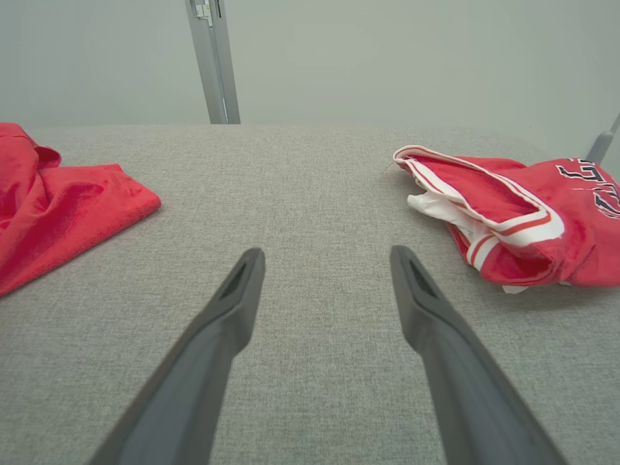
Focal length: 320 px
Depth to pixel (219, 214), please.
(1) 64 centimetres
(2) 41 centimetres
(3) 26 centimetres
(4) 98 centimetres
(3)
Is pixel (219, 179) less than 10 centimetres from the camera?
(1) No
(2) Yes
(1)
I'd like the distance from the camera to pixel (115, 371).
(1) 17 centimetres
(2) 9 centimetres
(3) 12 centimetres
(1)
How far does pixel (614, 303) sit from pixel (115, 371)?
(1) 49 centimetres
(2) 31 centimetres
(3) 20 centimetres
(2)
